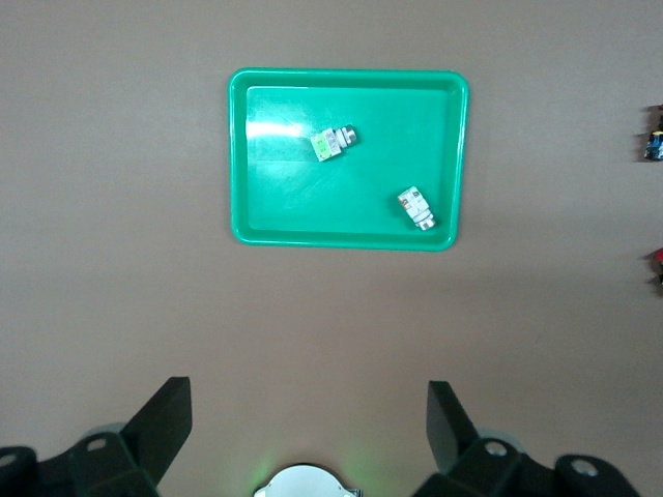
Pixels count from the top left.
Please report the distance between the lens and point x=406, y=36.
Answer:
563 millimeters
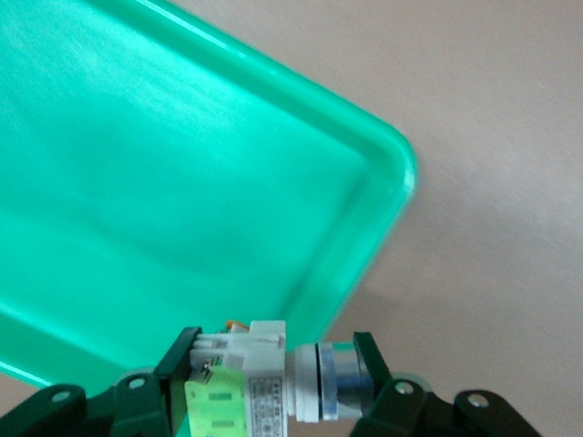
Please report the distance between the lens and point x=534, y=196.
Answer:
231 millimeters
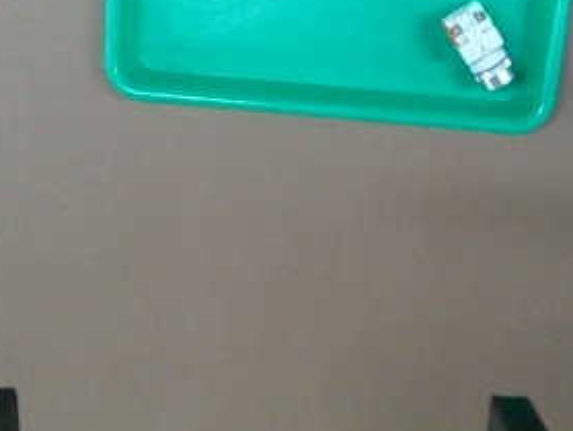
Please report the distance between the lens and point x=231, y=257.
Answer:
663 millimeters
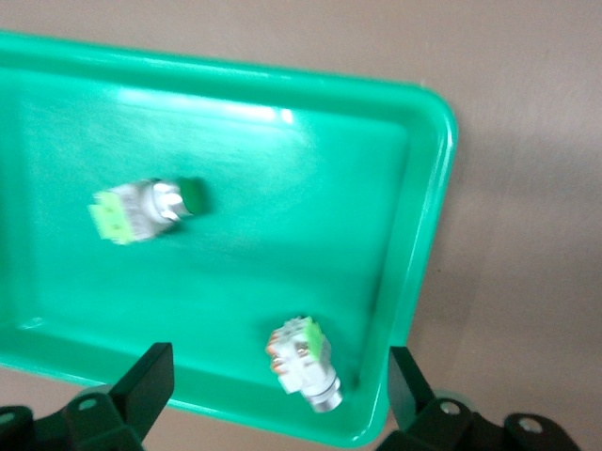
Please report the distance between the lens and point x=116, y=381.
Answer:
289 millimeters
